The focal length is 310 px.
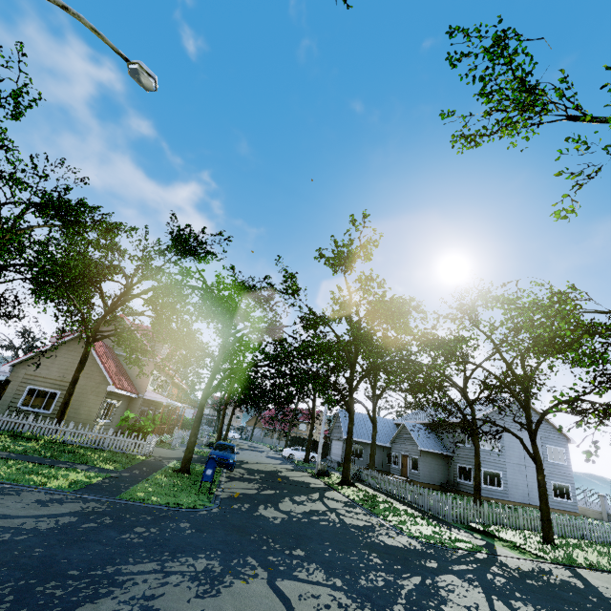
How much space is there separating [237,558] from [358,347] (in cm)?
1891

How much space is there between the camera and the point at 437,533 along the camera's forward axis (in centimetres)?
1198

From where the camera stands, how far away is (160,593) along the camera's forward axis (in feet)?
15.8

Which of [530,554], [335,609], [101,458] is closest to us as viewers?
[335,609]

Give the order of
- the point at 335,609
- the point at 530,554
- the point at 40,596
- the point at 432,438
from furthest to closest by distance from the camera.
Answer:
the point at 432,438 → the point at 530,554 → the point at 335,609 → the point at 40,596

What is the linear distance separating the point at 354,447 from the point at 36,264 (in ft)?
113

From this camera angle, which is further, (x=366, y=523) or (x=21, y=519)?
(x=366, y=523)

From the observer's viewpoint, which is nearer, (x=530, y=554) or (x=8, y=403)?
(x=530, y=554)

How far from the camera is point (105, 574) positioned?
505cm

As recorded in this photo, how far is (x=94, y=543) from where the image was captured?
6.05 m

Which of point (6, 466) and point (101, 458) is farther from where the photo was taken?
point (101, 458)

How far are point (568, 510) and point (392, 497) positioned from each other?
19986mm

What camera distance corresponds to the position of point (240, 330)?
60.5ft

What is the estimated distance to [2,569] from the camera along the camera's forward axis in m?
4.67

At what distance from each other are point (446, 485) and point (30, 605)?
33107 millimetres

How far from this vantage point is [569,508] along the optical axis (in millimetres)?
26906

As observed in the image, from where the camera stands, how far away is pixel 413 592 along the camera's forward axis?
651 cm

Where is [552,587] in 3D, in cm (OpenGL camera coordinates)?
(680, -778, -842)

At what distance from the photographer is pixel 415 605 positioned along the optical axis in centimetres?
593

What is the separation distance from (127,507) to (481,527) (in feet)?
50.2

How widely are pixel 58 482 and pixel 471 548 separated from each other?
45.8 ft

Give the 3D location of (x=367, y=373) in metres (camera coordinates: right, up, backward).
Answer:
(4.58, -5.08, -22.73)

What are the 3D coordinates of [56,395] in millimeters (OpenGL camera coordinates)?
(-16358, -5934, -20094)
